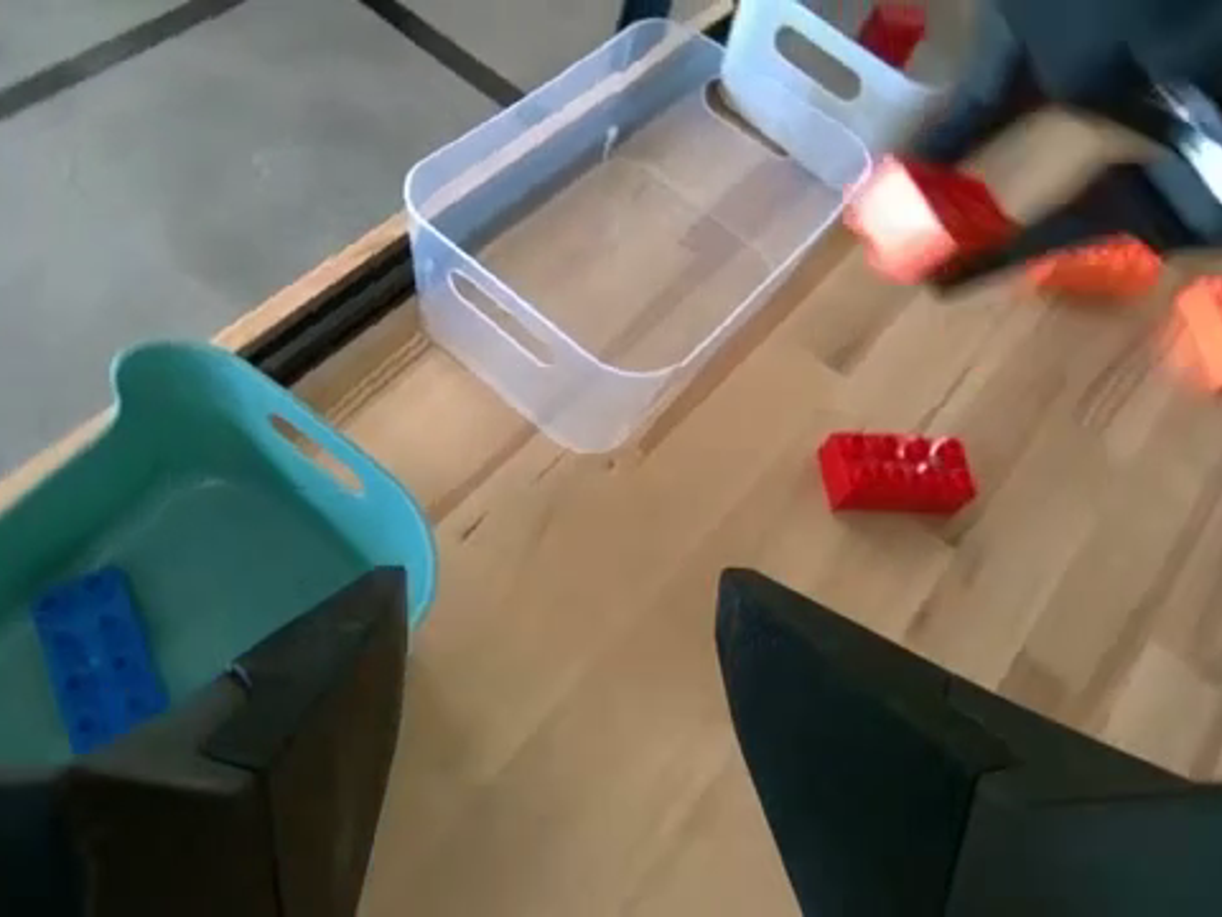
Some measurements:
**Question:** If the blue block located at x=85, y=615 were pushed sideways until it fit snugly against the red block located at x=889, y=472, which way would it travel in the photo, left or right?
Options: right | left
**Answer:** right

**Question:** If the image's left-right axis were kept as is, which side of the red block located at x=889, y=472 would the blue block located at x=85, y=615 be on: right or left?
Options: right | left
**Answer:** left

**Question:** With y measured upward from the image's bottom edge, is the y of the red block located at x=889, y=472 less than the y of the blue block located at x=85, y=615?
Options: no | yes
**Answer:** no

